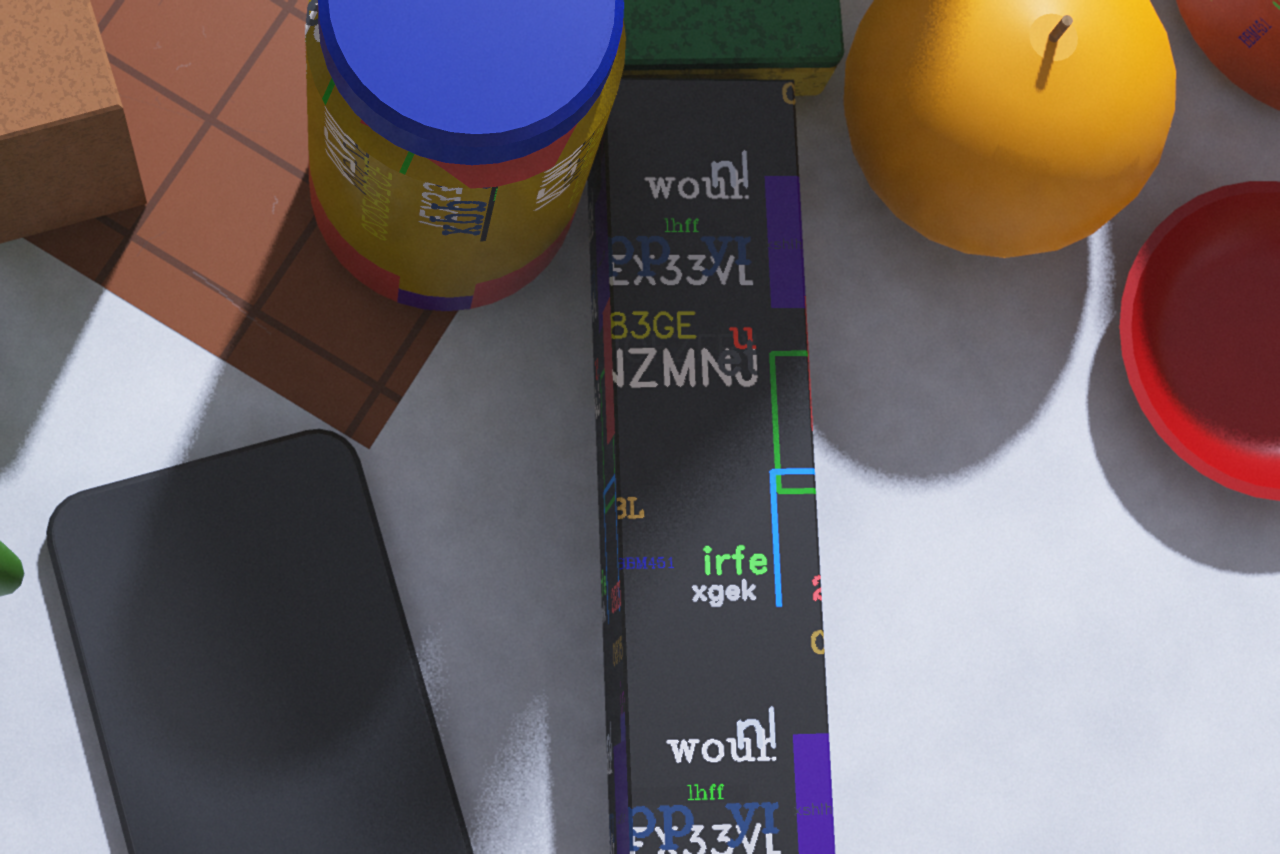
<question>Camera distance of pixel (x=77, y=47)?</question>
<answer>about 49.7 cm</answer>
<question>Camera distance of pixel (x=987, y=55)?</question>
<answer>about 52.3 cm</answer>
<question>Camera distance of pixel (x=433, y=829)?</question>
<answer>about 53.3 cm</answer>
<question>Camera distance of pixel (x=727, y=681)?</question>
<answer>about 51.9 cm</answer>
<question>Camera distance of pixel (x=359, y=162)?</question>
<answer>about 47.6 cm</answer>
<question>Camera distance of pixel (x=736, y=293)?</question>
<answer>about 53.8 cm</answer>
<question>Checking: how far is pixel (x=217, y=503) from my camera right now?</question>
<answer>about 54.3 cm</answer>
